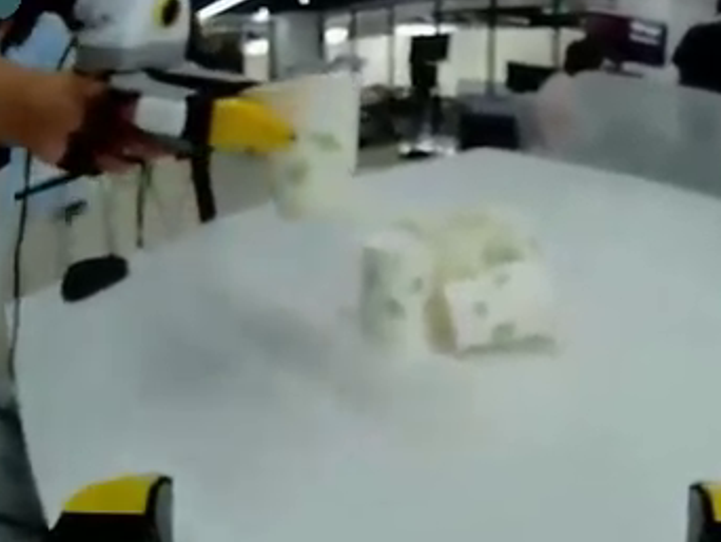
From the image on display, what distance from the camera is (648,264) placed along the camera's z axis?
1.556 ft

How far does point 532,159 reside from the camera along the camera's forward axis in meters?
1.085

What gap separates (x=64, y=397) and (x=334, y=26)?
5959mm

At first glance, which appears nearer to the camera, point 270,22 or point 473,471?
point 473,471

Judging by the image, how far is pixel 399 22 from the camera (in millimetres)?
5110

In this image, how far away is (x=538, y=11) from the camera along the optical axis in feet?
14.557

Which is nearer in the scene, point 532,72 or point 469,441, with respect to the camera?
point 469,441

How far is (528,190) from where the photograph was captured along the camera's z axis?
31.16 inches

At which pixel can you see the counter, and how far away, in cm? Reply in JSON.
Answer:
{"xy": [614, 410], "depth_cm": 26.2}

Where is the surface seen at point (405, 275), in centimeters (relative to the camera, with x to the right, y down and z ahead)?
(3.4, 0.3, 33.3)

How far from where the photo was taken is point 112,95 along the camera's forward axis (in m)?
0.241

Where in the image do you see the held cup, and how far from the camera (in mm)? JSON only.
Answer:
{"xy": [317, 138], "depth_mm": 252}

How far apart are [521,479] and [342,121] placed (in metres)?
0.233

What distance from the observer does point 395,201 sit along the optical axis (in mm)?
742

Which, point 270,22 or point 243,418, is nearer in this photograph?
point 243,418

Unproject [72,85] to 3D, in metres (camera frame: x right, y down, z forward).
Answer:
(-0.203, -0.127, 0.242)

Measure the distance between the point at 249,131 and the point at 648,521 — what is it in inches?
12.24

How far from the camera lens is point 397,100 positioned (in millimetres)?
5319

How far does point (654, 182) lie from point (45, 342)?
119.6 cm
